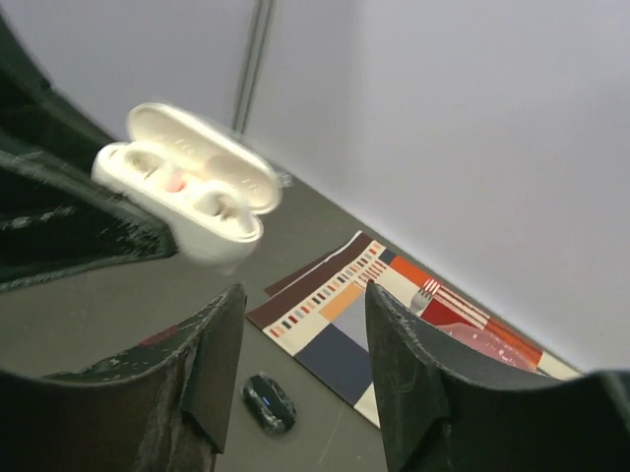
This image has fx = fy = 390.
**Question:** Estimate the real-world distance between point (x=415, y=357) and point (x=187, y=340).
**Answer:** Approximately 2.0 inches

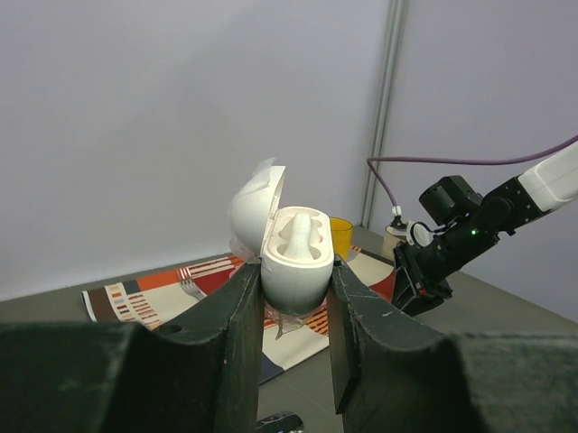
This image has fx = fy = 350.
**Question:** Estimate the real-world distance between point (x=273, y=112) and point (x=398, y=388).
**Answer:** Approximately 31.3 inches

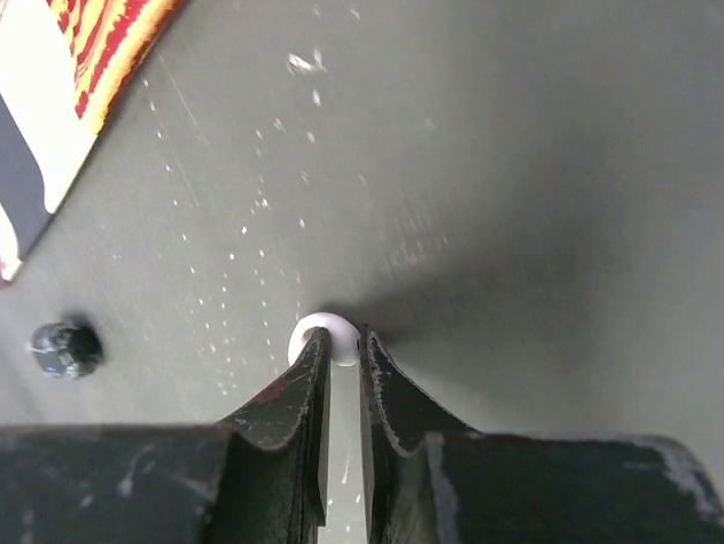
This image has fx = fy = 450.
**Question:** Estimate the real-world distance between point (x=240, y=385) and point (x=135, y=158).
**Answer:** Approximately 4.4 inches

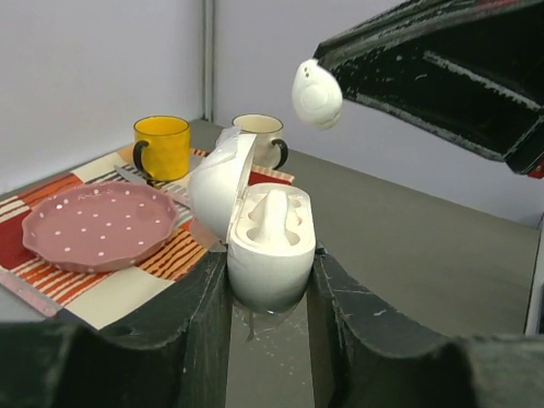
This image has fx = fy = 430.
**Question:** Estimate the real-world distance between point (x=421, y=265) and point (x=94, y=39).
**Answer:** Approximately 25.2 inches

